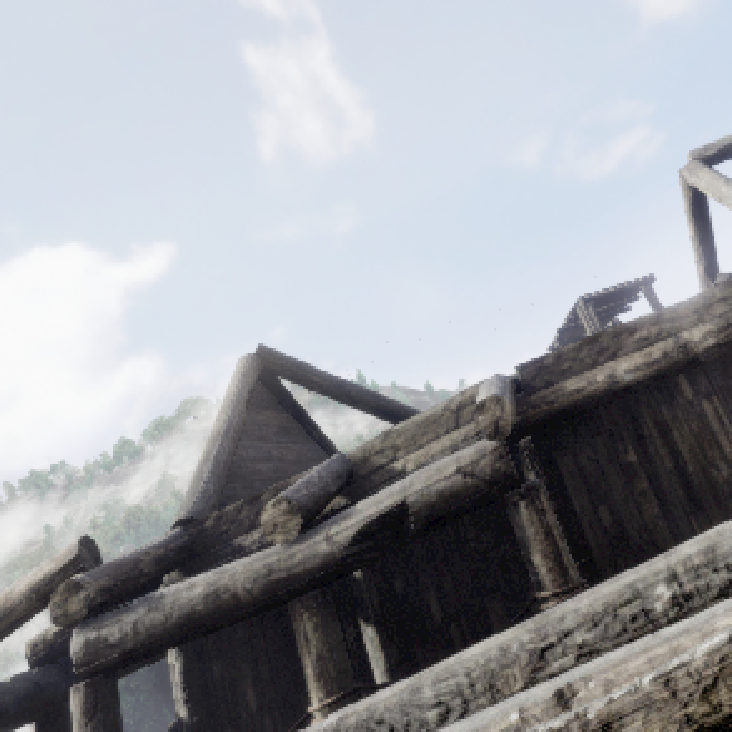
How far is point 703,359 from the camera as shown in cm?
926

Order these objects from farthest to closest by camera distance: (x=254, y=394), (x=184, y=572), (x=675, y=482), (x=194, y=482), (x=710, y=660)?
(x=254, y=394)
(x=194, y=482)
(x=184, y=572)
(x=675, y=482)
(x=710, y=660)

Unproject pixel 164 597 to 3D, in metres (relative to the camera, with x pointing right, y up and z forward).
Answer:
(-1.81, -2.17, 8.45)

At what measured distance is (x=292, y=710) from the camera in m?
10.1

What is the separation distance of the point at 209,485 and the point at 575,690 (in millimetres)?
10469

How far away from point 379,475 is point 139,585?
2819 millimetres

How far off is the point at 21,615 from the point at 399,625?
12.8ft

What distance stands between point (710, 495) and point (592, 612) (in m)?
5.79

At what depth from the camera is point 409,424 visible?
10259 mm

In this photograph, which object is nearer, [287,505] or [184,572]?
[287,505]

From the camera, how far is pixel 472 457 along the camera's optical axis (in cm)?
767

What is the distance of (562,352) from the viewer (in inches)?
385

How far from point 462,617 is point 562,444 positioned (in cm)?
232

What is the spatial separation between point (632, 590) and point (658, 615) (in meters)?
0.18

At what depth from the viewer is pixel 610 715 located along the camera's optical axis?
192 centimetres

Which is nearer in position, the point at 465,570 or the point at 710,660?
the point at 710,660

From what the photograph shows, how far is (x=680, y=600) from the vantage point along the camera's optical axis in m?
3.83

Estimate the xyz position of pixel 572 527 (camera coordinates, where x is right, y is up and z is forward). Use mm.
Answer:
(2475, -1899, 9364)

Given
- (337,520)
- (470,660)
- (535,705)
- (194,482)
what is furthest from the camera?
(194,482)

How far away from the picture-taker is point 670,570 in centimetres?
394

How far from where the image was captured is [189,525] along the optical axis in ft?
35.7

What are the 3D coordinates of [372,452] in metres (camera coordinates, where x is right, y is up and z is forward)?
(0.16, -1.05, 10.36)

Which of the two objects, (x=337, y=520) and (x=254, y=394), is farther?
(x=254, y=394)
